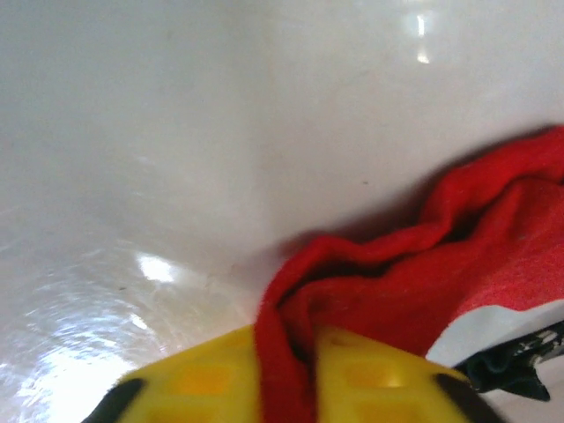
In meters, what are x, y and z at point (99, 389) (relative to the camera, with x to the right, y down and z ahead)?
(-0.054, 0.053, 0.101)

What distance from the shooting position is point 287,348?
7.3 cm

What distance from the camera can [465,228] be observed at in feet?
0.29

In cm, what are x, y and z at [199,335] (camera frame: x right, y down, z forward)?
(-2.3, 3.5, 9.6)

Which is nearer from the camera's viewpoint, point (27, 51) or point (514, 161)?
point (27, 51)

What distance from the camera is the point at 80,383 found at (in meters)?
0.10

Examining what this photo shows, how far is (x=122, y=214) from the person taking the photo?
58 mm

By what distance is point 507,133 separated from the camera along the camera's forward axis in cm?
7.4

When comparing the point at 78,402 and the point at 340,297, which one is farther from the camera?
the point at 78,402

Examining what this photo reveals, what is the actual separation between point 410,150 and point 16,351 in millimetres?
95

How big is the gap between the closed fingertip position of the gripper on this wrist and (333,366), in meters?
0.03

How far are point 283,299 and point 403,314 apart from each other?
4.0 cm

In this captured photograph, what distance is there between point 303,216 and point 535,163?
2.16 inches

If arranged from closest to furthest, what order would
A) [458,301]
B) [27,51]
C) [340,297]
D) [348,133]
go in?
[27,51] → [348,133] → [340,297] → [458,301]

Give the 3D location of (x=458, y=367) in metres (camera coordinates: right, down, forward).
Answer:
(0.122, 0.109, 0.238)

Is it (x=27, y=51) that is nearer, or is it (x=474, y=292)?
(x=27, y=51)

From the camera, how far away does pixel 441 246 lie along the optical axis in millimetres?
85

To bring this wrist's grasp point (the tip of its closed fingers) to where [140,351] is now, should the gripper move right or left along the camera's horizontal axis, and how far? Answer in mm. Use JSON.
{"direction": "left", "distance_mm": 40}

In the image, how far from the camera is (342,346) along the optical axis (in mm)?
76

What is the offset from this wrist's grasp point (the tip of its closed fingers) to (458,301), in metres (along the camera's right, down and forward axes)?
(0.051, -0.008, 0.008)

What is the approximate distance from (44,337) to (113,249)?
0.03 meters

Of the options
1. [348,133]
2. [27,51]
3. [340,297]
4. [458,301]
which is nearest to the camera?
[27,51]

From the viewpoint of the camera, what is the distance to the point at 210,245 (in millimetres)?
70

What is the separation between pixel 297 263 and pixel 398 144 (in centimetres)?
3.2

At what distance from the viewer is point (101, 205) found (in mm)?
55

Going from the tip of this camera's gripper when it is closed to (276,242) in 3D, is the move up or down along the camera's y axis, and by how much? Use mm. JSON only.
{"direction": "up", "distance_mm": 28}
